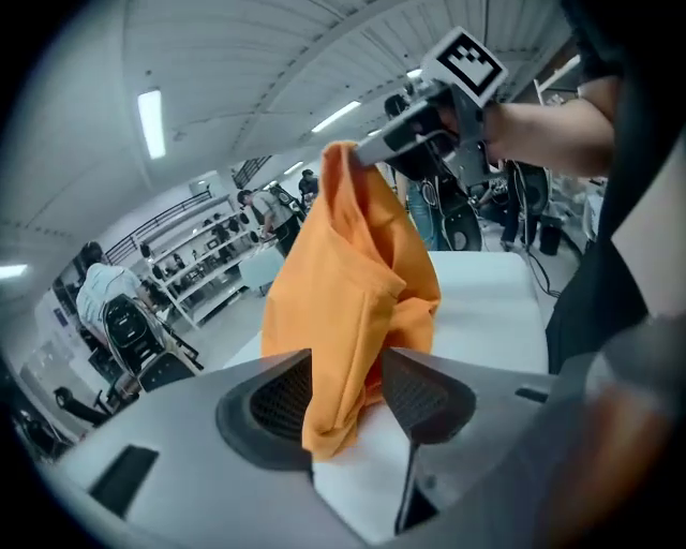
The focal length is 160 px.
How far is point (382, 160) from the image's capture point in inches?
5.74

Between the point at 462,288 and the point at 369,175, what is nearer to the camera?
the point at 369,175

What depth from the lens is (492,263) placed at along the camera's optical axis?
12.77 inches

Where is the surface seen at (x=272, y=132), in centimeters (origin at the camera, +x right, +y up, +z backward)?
(-166.1, 311.5, -277.3)

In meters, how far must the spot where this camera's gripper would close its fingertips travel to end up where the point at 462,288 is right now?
0.309

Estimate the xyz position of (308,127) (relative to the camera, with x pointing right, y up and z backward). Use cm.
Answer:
(-96.7, 360.4, -318.9)

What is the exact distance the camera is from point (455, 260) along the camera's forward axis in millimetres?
394

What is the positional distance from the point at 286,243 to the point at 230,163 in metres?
2.711

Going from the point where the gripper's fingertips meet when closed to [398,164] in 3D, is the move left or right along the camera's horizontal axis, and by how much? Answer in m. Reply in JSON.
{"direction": "right", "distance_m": 0.054}

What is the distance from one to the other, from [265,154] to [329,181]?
4.676 metres

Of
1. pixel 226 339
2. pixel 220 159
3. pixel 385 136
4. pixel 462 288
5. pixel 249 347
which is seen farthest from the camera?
pixel 220 159

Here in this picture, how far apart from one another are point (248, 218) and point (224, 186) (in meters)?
1.114

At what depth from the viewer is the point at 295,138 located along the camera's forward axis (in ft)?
11.781

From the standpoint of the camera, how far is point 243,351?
1.199 feet

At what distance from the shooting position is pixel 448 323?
0.830 feet

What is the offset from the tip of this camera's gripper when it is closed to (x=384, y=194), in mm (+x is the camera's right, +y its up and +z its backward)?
(33, 137, -55)

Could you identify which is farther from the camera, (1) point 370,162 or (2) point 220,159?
(2) point 220,159

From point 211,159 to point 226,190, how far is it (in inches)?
32.74

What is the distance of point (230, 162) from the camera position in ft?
9.115

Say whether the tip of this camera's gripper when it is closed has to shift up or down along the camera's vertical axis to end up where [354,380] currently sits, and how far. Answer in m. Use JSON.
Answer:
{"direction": "down", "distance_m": 0.055}

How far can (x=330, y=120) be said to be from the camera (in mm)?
2562

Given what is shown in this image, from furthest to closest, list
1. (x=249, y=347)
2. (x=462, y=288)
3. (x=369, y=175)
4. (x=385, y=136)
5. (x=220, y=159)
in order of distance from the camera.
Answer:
1. (x=220, y=159)
2. (x=249, y=347)
3. (x=462, y=288)
4. (x=369, y=175)
5. (x=385, y=136)

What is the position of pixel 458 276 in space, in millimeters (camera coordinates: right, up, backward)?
(263, -12, -339)

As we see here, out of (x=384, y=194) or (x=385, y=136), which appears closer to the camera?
(x=385, y=136)

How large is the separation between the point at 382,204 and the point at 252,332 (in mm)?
2140

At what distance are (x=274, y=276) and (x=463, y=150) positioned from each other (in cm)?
252.0

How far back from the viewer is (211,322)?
7.520ft
